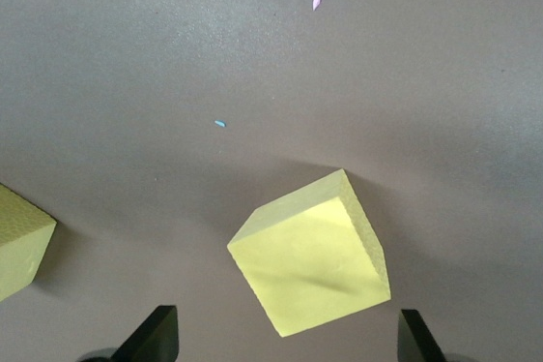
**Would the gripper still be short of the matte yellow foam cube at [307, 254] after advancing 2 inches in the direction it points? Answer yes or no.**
no

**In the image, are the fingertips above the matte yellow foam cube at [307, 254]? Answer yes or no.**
no

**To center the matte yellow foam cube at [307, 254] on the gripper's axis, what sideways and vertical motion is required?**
right: 0.3 inches, then up: 1.0 inches

